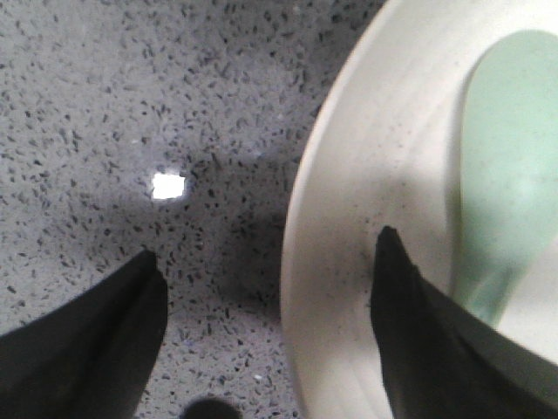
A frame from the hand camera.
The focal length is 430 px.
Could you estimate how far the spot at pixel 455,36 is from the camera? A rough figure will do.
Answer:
113 mm
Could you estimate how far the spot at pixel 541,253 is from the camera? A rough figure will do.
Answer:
129 mm
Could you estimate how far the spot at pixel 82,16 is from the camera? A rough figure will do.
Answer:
127 mm
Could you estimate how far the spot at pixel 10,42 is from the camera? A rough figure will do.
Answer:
129 mm
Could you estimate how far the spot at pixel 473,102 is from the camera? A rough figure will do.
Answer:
121 mm
